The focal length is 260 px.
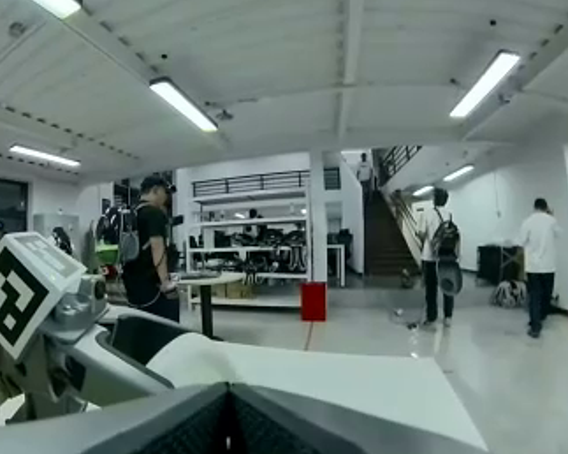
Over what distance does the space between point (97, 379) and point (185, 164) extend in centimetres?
471.2

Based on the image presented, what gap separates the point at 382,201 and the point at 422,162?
4.002 ft

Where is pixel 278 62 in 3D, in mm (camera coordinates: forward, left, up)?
(2567, 3, 1701)

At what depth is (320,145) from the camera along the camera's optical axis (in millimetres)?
4280

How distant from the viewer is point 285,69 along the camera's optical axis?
2706mm

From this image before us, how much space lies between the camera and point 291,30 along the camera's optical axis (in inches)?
83.70

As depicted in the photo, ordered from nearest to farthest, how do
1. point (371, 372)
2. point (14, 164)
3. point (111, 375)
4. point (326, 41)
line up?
point (111, 375)
point (371, 372)
point (326, 41)
point (14, 164)

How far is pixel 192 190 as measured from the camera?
4703mm

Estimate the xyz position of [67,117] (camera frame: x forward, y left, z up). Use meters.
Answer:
(2.682, 2.772, 1.549)

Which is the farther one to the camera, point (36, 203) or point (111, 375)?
point (36, 203)

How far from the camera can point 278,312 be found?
12.990 feet

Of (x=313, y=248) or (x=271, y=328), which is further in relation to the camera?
(x=313, y=248)

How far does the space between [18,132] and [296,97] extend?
3979mm

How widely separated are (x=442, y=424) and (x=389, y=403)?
0.362ft

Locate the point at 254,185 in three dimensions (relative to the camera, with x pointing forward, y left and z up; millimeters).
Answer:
(4769, 527, 751)

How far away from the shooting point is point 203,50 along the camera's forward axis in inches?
86.85

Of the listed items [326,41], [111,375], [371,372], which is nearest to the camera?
[111,375]

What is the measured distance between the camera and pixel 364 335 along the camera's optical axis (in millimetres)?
3092

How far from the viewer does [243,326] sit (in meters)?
3.312

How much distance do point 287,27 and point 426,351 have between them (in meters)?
3.372

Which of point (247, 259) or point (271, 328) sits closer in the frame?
point (271, 328)

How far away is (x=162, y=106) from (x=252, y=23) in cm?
165.2

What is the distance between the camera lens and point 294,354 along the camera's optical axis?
68.4 cm
